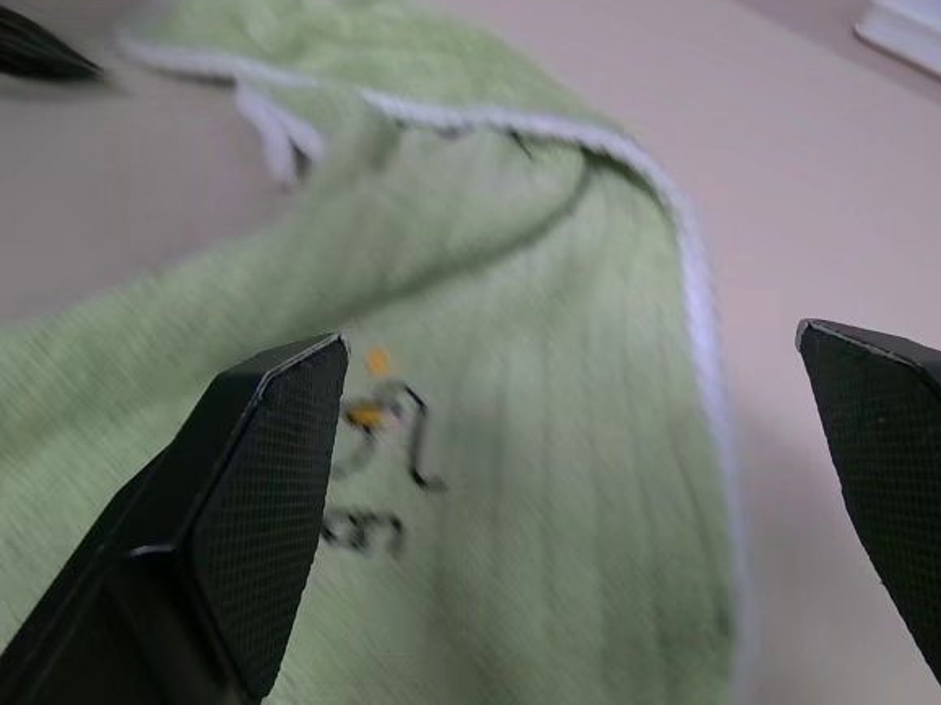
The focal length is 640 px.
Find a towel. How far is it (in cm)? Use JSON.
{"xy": [493, 242], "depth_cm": 21.5}
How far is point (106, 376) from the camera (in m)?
0.157
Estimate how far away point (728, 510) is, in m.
0.157
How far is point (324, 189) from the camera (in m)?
0.214
